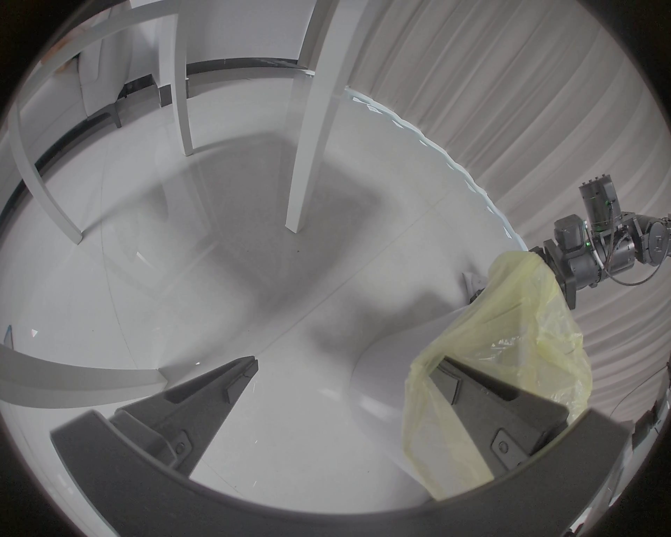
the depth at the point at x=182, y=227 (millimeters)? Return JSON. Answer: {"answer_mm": 263}
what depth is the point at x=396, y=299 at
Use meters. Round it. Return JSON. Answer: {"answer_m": 0.34}
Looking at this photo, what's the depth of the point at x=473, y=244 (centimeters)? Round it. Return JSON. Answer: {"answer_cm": 55}
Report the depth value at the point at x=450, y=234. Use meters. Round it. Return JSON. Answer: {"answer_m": 0.52}
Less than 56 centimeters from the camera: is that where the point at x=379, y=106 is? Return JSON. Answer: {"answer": false}
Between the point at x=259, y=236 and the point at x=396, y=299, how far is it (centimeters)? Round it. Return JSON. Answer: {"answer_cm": 28}
